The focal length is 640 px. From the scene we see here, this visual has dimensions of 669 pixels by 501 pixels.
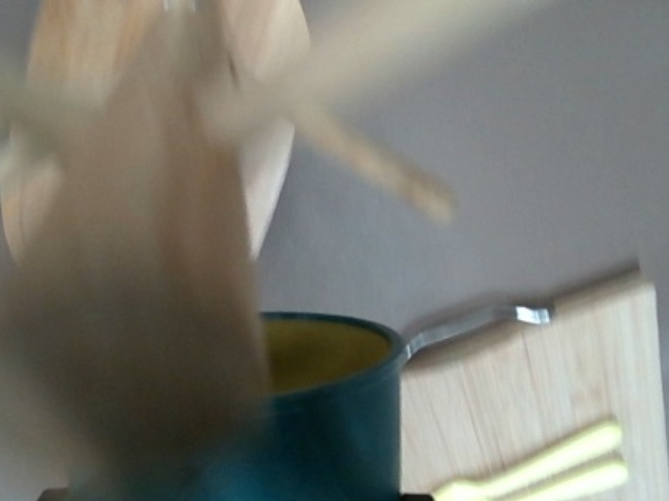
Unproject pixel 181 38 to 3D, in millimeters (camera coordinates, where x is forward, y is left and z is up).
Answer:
(223, 54, 74)

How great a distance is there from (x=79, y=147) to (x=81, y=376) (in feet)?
0.177

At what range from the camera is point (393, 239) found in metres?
0.378

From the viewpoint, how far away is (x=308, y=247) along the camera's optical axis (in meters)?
0.371

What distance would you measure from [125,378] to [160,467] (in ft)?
0.051

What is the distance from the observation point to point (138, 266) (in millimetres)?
100

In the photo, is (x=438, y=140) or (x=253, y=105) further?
(x=438, y=140)

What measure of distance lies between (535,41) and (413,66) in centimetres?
6.3

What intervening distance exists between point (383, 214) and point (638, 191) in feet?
0.497

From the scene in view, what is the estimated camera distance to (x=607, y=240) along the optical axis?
40.3 centimetres

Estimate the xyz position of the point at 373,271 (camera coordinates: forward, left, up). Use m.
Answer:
(0.386, -0.023, -0.013)

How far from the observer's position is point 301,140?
342mm

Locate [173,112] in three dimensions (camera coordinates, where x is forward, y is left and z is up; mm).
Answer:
(144, 37, 31)

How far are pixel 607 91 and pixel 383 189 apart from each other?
0.422 feet

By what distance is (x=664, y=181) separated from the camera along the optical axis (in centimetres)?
39.1

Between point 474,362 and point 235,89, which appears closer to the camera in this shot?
point 235,89

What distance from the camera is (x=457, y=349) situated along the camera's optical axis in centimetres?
41.1

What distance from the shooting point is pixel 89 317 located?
91mm

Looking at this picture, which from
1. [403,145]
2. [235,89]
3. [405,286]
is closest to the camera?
[235,89]

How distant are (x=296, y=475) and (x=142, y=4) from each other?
0.813 ft

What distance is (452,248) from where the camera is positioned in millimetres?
388

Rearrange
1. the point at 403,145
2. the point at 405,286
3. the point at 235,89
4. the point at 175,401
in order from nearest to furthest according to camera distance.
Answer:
the point at 175,401, the point at 235,89, the point at 403,145, the point at 405,286

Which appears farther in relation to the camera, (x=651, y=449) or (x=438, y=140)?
(x=651, y=449)
